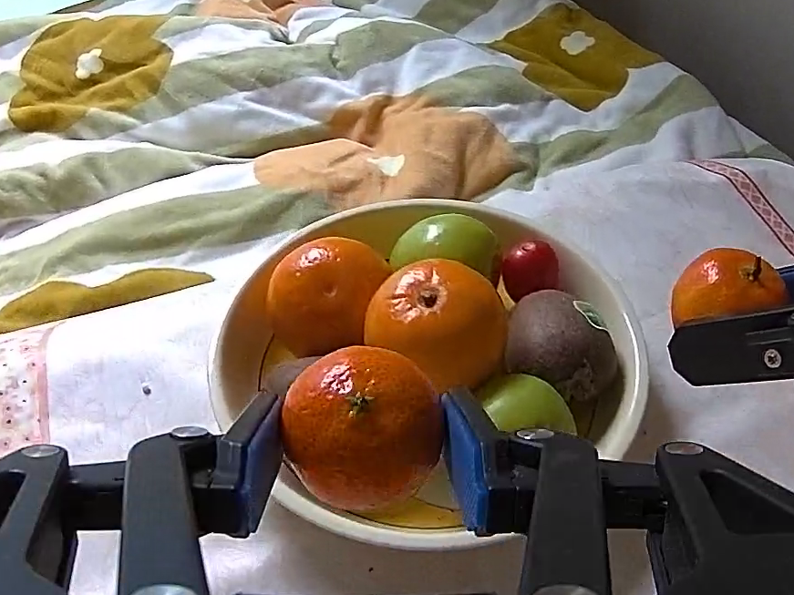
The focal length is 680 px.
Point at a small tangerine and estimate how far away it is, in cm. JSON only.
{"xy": [362, 428], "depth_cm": 13.1}
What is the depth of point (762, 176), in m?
0.423
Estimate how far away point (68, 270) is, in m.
0.666
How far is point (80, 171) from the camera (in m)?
0.762
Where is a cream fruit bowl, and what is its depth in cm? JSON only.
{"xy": [635, 351], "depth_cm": 29.4}
